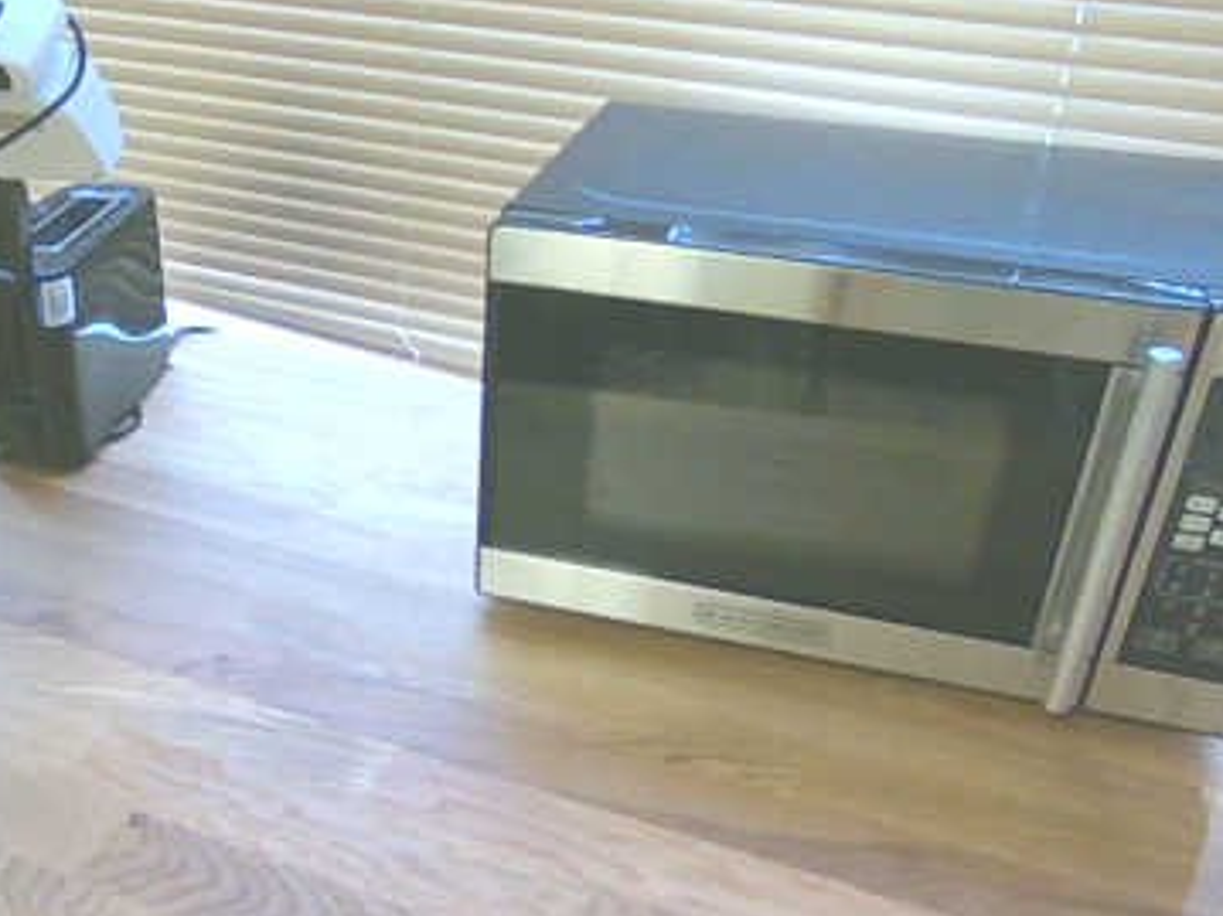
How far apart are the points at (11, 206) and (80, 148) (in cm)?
9.6
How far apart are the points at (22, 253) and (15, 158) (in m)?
0.097
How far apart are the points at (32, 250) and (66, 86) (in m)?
0.174
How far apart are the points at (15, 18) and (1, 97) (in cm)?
4.2
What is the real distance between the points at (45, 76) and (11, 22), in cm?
3.2
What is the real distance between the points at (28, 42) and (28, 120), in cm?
5.9
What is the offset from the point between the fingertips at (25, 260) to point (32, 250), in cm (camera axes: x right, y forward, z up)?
0.7, -0.8, 0.5
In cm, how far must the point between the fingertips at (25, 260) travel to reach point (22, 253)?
2.5
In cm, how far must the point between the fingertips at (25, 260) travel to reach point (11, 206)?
6.4
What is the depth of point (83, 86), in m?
0.748
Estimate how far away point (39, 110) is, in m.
0.750
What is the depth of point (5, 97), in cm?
73.3
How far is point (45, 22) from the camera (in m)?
0.722
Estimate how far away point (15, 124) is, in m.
0.763
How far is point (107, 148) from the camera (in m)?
0.774
